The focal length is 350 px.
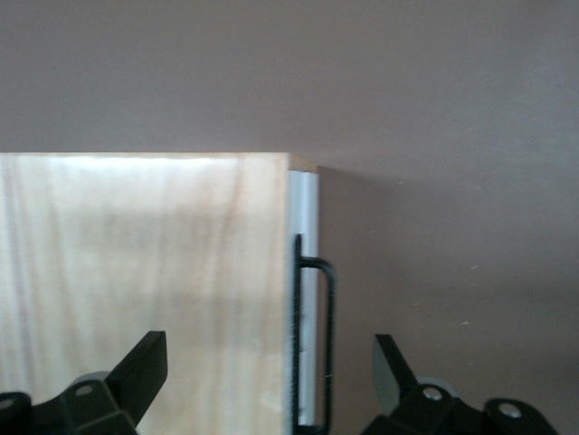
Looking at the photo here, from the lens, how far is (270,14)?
43.4cm

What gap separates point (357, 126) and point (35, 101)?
463mm

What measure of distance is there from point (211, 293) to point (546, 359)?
1.366 feet

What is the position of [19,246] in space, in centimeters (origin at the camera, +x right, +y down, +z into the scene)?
(-22.2, 2.0, 28.2)

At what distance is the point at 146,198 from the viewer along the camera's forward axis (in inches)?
10.18

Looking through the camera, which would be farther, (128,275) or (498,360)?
(498,360)

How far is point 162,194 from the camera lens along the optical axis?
10.08 inches

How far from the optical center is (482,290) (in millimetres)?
425

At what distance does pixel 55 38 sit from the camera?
0.488 meters

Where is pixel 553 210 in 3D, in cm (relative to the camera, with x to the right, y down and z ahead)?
(30.2, -1.2, 40.2)

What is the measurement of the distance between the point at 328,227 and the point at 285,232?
0.696 feet

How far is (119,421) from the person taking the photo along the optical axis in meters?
0.086

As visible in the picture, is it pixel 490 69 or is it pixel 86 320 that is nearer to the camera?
pixel 86 320

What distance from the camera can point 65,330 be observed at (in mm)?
283

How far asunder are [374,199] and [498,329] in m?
0.218

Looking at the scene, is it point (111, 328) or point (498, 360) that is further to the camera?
point (498, 360)

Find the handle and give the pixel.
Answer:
(330, 344)

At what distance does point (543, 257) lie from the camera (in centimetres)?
40.9
